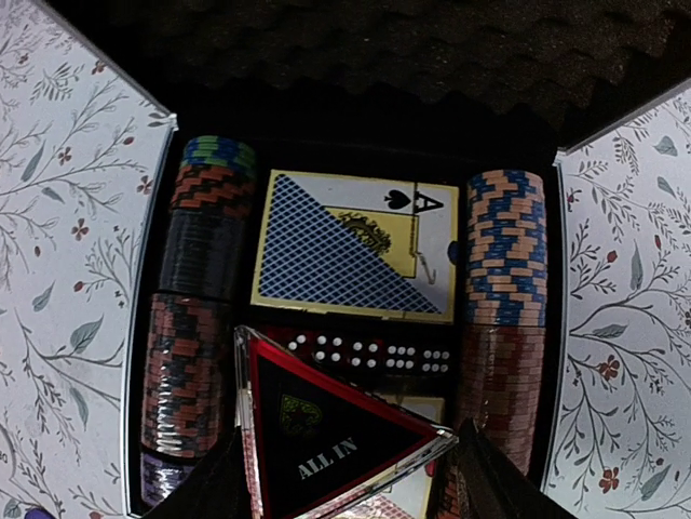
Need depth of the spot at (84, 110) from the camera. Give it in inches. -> I'd estimate 8.2 inches.
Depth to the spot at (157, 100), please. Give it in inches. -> Around 5.6 inches.
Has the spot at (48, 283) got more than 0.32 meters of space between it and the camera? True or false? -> false
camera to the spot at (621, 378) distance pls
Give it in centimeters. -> That's 17.4 centimeters.
